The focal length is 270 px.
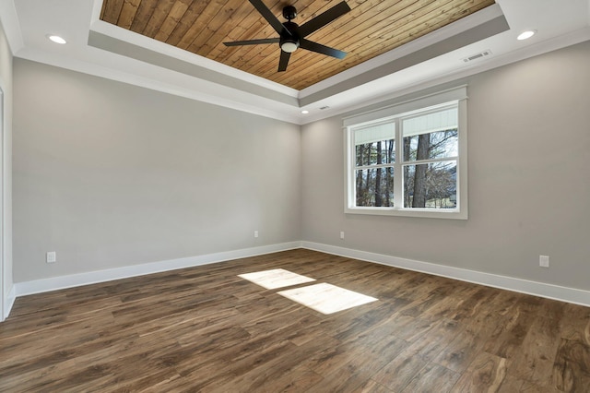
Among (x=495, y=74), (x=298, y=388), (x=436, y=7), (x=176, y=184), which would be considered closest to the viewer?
(x=298, y=388)

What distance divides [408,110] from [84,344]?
4.68 metres

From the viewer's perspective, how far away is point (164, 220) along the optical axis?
4.13 m

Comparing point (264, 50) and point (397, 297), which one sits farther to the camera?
point (264, 50)

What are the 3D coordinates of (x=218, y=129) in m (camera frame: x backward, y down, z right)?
(-4.73, -1.16, -1.32)

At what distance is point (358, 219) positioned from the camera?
494 cm

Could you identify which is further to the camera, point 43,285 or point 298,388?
point 43,285

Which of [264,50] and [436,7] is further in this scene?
[264,50]

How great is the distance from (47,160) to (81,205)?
24.7 inches

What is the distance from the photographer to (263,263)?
4.58 m

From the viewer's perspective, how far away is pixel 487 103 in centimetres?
346

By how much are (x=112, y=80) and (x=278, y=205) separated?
11.0 ft

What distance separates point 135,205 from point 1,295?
5.49 feet

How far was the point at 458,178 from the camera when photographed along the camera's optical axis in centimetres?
371

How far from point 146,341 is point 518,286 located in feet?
12.9

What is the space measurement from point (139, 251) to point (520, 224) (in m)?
4.95

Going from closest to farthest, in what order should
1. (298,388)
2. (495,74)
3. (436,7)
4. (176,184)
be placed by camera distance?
(298,388)
(436,7)
(495,74)
(176,184)

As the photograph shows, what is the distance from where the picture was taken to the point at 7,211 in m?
2.70

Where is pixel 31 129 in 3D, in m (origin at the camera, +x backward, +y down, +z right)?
(-3.19, -0.78, -3.08)

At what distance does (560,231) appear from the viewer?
2945 mm

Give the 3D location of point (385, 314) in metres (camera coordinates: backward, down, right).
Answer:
(-2.62, 1.13, 0.87)

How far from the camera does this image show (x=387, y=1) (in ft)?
8.98

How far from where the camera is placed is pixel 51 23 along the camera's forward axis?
8.61 feet
